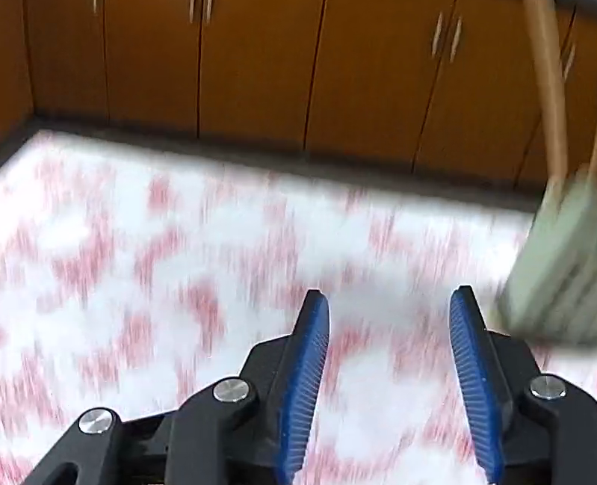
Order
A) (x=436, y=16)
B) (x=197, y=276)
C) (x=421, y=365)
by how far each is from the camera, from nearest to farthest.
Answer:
(x=421, y=365) → (x=197, y=276) → (x=436, y=16)

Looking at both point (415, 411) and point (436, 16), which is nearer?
point (415, 411)

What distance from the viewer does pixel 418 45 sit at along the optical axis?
1.233 m

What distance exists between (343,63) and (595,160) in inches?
48.18

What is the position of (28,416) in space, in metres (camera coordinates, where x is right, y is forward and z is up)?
(-0.164, 0.225, -0.105)

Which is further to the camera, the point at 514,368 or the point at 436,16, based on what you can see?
the point at 436,16

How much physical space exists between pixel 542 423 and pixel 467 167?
1540mm

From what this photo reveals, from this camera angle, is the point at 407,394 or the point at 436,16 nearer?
the point at 407,394

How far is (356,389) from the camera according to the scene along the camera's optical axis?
27.0 cm

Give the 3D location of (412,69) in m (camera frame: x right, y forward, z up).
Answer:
(0.332, 1.286, 0.521)

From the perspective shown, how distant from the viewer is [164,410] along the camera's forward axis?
247 millimetres

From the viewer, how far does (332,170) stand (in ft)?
5.101

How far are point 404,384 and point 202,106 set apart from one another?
1.383 meters

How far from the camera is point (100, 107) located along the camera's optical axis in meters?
1.548

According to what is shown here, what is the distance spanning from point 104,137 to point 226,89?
523mm

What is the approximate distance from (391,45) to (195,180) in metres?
1.057

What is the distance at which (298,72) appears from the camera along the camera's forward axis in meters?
1.356

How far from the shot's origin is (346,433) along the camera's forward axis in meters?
0.248

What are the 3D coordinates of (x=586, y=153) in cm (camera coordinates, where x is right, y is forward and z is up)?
(99.5, 135.4, 29.5)

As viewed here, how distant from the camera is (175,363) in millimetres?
272

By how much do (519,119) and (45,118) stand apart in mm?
1775

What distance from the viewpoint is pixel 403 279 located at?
34.1 centimetres

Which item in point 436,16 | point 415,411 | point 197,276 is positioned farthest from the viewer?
point 436,16
